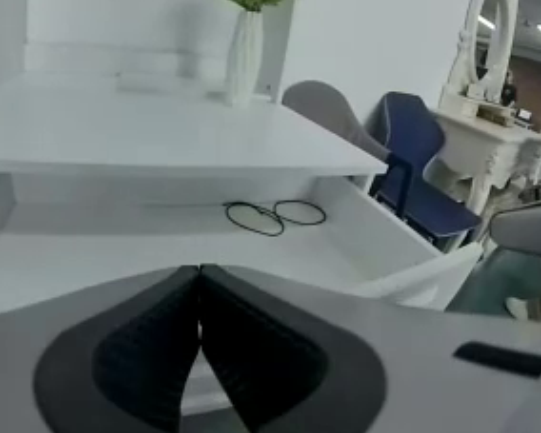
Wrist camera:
closer to camera (pixel (368, 111) vs pixel (326, 235)): pixel (326, 235)
distance from pixel (265, 138) to pixel (341, 214): 19 cm
pixel (435, 191) distance from viewpoint: 138 cm
pixel (366, 268) z distance from camera: 45 cm
est. distance pixel (326, 235) to pixel (366, 268): 8 cm
pixel (341, 214) z distance from camera: 52 cm
range pixel (435, 191) to pixel (340, 157): 115 cm
